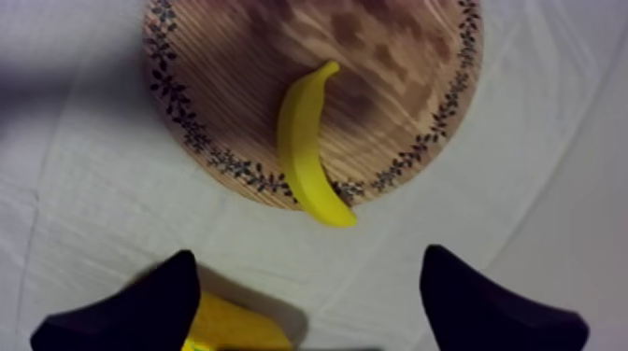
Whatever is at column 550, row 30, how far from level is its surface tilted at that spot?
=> 0 degrees
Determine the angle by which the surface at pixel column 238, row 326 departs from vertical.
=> 17 degrees
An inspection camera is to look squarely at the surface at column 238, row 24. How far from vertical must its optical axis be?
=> 4 degrees
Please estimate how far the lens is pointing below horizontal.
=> 61 degrees
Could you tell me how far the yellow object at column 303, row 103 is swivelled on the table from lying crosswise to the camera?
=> 86 degrees
